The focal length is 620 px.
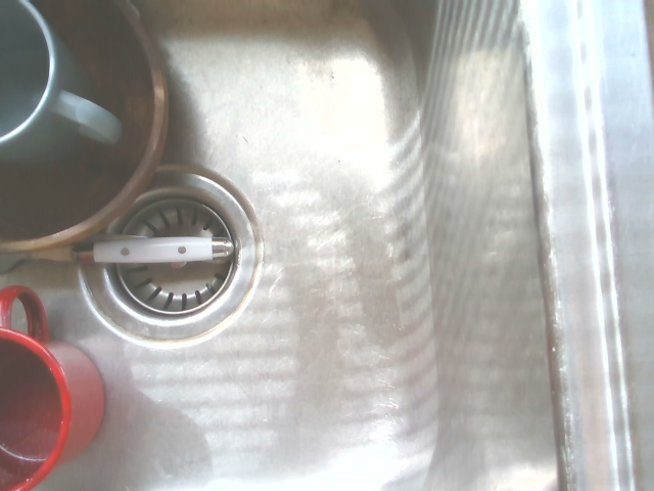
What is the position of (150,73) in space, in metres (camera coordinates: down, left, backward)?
(-0.095, 0.101, -0.356)

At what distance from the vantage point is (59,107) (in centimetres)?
31.7

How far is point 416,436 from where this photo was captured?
0.382m

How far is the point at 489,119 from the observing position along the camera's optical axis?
25.6 cm

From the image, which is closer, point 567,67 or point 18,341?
point 567,67

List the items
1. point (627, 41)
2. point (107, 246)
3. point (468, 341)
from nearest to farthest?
point (627, 41) → point (468, 341) → point (107, 246)

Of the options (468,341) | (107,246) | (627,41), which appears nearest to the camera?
(627,41)

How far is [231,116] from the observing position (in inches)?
15.89

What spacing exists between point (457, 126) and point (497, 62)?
6.8 centimetres

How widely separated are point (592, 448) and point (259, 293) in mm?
238

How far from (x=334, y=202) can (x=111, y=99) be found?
152 millimetres

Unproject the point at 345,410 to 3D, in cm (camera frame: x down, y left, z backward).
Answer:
(10.6, -1.1, -38.6)

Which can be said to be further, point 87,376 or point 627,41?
point 87,376

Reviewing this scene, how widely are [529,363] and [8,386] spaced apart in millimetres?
319

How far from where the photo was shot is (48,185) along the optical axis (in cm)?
39.1

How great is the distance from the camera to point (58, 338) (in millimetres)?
397

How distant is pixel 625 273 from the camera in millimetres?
199

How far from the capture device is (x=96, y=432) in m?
0.386

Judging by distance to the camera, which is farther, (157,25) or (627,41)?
(157,25)

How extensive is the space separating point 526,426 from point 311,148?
22.7 centimetres

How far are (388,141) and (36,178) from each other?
22.3cm

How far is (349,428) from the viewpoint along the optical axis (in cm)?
38.5

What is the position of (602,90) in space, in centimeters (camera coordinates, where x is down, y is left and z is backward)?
(-4.9, -8.9, -20.4)
